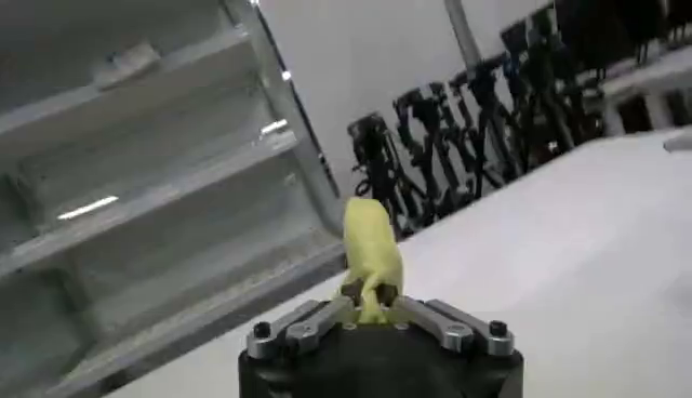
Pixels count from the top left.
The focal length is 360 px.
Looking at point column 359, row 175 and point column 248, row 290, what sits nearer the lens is point column 248, row 290.
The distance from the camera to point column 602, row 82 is 5.3 feet.
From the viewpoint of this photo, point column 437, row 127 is 4.4 feet away.
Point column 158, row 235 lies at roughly 4.3 feet from the camera.
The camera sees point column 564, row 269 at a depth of 1.2 feet.
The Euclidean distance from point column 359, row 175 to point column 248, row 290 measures 2.7 feet.
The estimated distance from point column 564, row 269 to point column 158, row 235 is 4.3 feet.
